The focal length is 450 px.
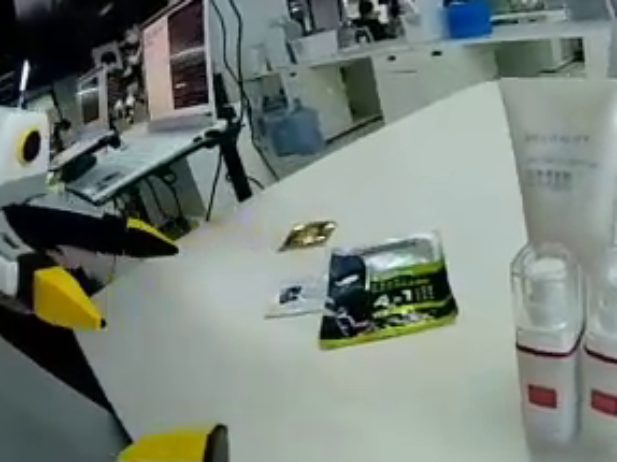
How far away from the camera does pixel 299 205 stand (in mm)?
672

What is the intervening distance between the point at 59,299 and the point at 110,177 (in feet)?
1.762

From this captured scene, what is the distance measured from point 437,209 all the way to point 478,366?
0.265 m

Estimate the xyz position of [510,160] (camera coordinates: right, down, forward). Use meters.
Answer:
(0.279, -0.101, 0.581)

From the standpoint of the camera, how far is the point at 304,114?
3.663m

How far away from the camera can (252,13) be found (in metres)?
4.467

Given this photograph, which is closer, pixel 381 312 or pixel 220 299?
pixel 381 312

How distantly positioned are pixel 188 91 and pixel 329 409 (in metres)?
0.649

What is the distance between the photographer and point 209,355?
40.2 centimetres

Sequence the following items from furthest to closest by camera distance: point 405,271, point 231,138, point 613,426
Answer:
point 231,138 → point 405,271 → point 613,426

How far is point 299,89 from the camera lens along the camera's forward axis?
3.737m

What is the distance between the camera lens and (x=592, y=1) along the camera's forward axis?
255.1 cm

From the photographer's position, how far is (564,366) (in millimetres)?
166

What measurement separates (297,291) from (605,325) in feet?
1.076

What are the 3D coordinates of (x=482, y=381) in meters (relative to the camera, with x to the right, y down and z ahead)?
(0.109, 0.100, 0.267)

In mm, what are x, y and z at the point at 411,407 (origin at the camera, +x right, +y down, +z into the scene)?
(62, 114, 272)

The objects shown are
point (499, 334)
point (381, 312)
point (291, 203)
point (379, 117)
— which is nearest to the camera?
point (499, 334)

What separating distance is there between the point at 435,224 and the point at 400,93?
268.4 cm

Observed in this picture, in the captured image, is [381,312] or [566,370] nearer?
[566,370]

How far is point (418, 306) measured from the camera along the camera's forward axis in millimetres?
362

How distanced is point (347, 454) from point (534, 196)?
188 millimetres

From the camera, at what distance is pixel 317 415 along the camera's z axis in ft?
0.963

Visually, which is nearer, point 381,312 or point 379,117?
point 381,312
